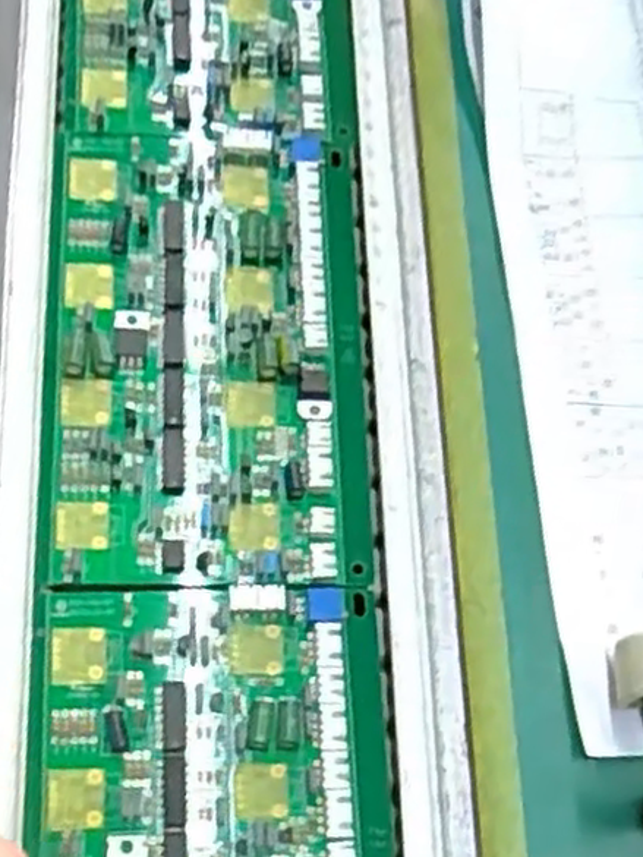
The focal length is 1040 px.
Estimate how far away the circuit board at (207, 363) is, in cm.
32.3
